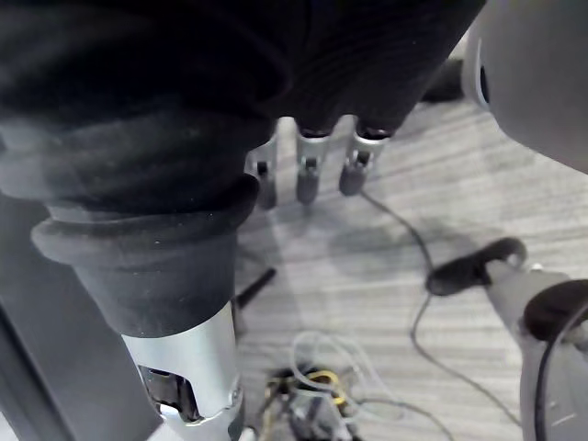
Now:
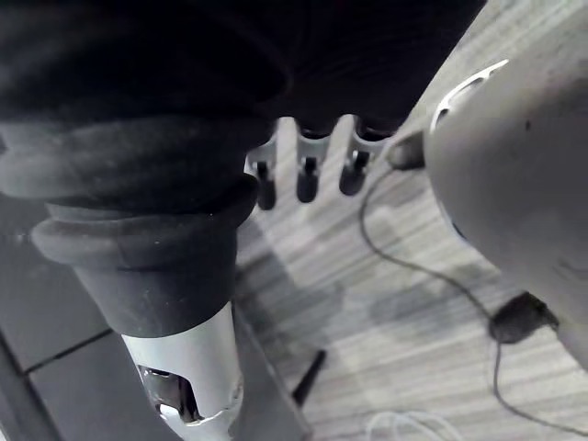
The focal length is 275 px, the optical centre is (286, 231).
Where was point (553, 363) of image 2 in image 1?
[468, 320]
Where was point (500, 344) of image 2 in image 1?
[431, 295]
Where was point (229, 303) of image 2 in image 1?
on the gripper
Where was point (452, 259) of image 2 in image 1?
[421, 209]
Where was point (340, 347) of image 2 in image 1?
[290, 269]
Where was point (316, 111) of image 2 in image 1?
on the gripper
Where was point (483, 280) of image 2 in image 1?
[441, 236]
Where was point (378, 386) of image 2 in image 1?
[314, 309]
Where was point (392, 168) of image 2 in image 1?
hidden
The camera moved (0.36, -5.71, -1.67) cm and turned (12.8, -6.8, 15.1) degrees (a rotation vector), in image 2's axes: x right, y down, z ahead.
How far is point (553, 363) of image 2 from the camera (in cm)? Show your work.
Match in image 1: (468, 320)
Lens distortion: too large to triangulate
Depth by eye ≈ 51.3 cm
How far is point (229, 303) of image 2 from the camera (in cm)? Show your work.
Match in image 1: it moves with the camera, so can't triangulate
Depth by eye ≈ 7.3 cm
